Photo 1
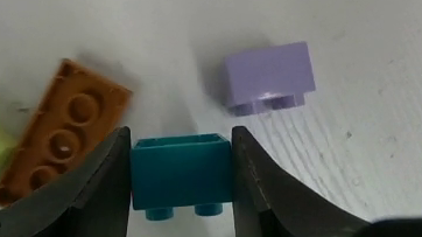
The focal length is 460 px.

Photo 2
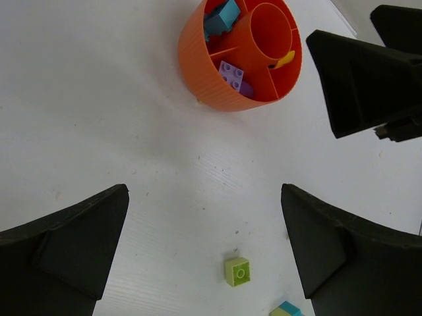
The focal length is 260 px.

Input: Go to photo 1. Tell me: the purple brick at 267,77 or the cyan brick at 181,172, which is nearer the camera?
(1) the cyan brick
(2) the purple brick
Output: 1
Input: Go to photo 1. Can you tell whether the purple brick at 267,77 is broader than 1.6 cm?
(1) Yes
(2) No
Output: 1
